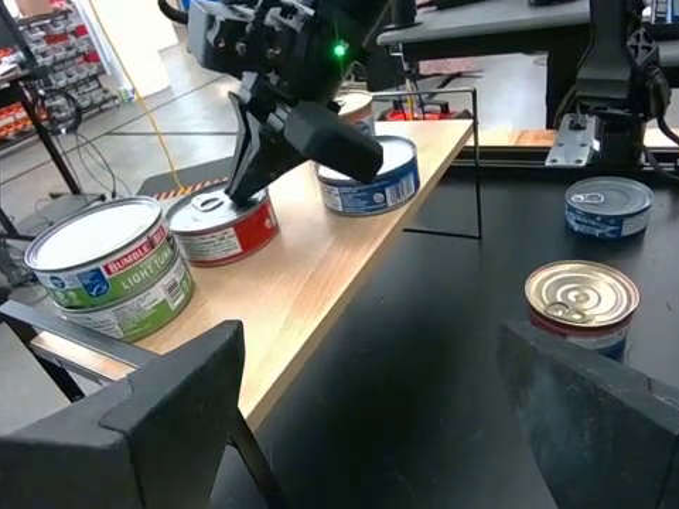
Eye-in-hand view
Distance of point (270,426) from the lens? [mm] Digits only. 395
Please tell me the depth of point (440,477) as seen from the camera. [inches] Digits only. 12.9
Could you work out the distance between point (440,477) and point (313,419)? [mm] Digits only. 117
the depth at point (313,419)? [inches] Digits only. 15.5
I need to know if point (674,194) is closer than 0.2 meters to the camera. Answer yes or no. no
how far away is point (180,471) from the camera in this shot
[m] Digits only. 0.071
